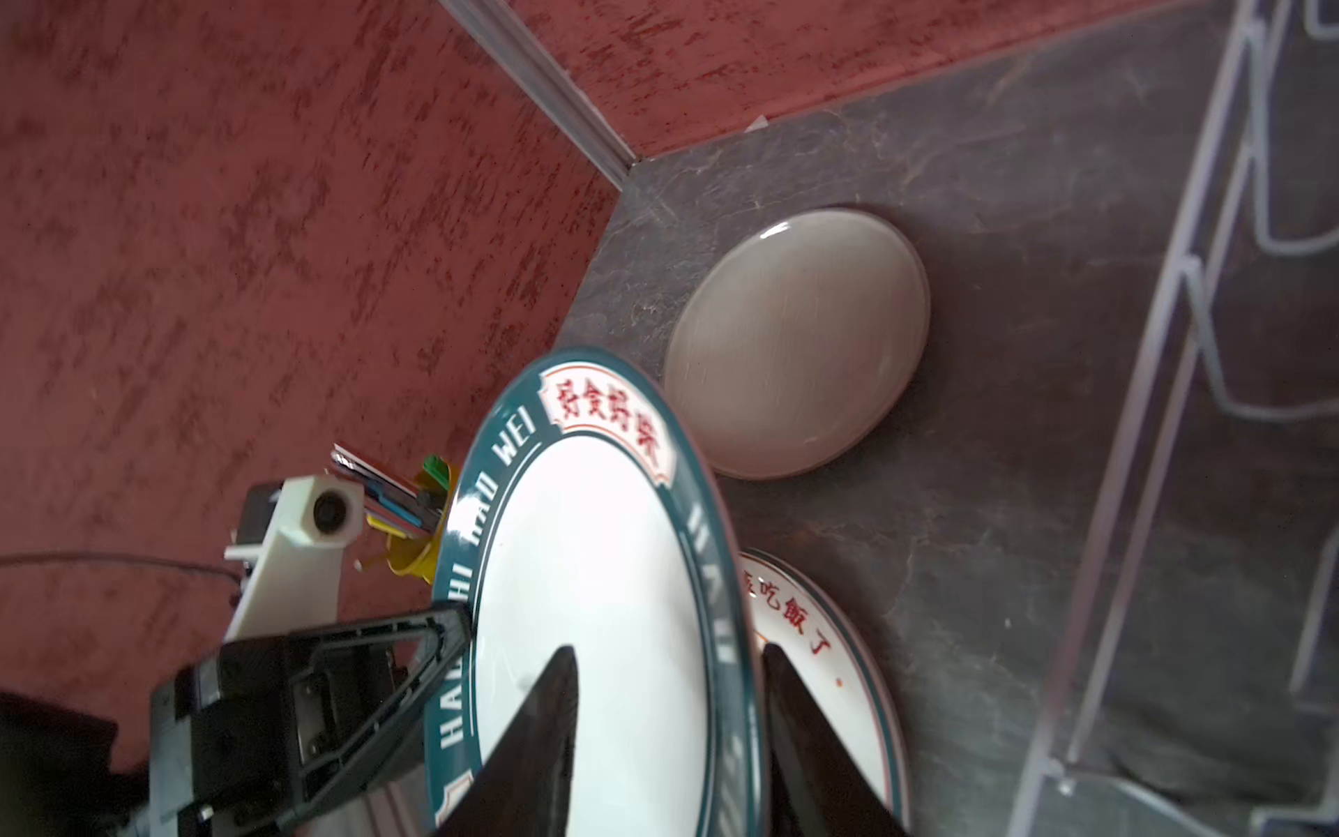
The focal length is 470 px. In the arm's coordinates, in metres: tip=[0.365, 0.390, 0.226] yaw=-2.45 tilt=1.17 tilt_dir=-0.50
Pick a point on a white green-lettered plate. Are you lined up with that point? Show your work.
White green-lettered plate: at (588, 542)
Spot straight below the gripper: (713, 683)
Error right in the image ≈ -0.049 m
Error up in the image ≈ 0.039 m
Image right, in the arm's axes = (cos(yaw), sin(yaw)) = (cos(-2.45), sin(-2.45)) = (-0.770, -0.638)
Image up, in the arm's axes = (-sin(yaw), cos(yaw)) = (0.638, -0.770)
Move = error right × image right + error up × image up = -0.049 × (-0.770, -0.638) + 0.039 × (0.638, -0.770) = (0.063, 0.001) m
New position = tip + move = (0.365, 0.390) + (0.063, 0.001) = (0.428, 0.391) m
Length of the move = √(0.063² + 0.001²) = 0.063 m
Lined up (within 0.02 m)? 0.063 ≥ 0.02, so no
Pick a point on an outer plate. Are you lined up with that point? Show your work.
Outer plate: at (579, 402)
Spot straight below the gripper: (713, 683)
Error right in the image ≈ -0.034 m
Error up in the image ≈ 0.074 m
Image right, in the arm's axes = (cos(yaw), sin(yaw)) = (cos(-2.45), sin(-2.45)) = (-0.770, -0.638)
Image up, in the arm's axes = (-sin(yaw), cos(yaw)) = (0.638, -0.770)
Move = error right × image right + error up × image up = -0.034 × (-0.770, -0.638) + 0.074 × (0.638, -0.770) = (0.073, -0.035) m
New position = tip + move = (0.365, 0.390) + (0.073, -0.035) = (0.438, 0.355) m
Length of the move = √(0.073² + (-0.035)²) = 0.081 m
Lined up (within 0.02 m)? 0.081 ≥ 0.02, so no
